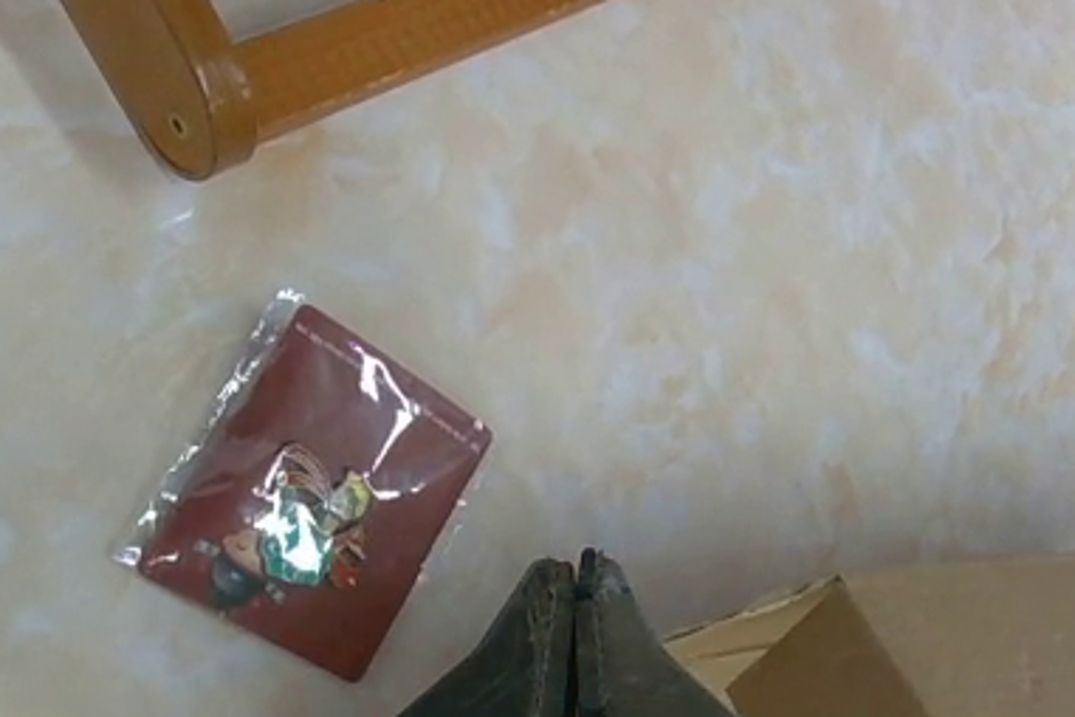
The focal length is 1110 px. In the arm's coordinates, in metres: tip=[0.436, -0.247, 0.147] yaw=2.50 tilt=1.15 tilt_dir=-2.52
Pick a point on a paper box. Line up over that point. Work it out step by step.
Paper box: pixel (901, 681)
Where the gripper would land: (282, 612)
Offset right in the picture ~ 0.093 m
Offset up in the picture ~ -0.014 m
Picture right, in the arm's axes = (cos(yaw), sin(yaw)) = (cos(2.50), sin(2.50)) = (-0.801, 0.598)
Picture up, in the arm's axes = (-sin(yaw), cos(yaw)) = (-0.598, -0.801)
Move = offset right * picture right + offset up * picture up = 0.093 * (-0.801, 0.598) + (-0.014) * (-0.598, -0.801) = (-0.066, 0.067) m
Goal = tip + move = (0.436, -0.247) + (-0.066, 0.067) = (0.370, -0.180) m
Distance to move = sqrt((-0.066)**2 + 0.067**2) = 0.094 m
Lined up already (within 0.02 m)? 0.094 >= 0.02, so no
